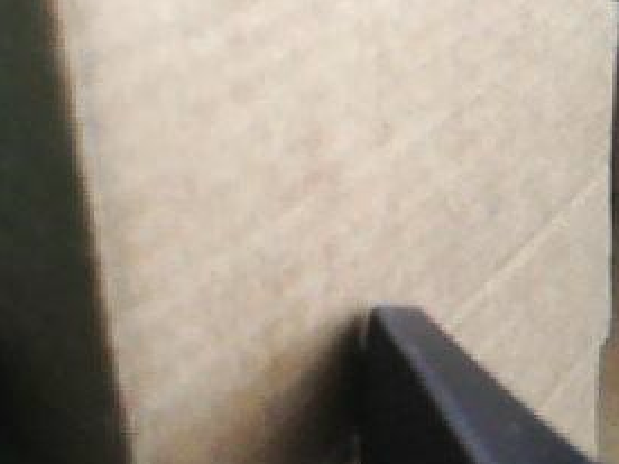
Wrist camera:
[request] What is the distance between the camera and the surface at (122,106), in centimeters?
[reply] 8.7 cm
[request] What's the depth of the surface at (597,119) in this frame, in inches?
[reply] 7.1 in
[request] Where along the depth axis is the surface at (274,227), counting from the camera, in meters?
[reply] 0.109 m
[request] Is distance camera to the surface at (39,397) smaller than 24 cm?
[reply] yes
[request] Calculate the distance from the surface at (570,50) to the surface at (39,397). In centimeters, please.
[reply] 9.5 cm
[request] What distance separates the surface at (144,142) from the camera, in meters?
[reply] 0.091 m
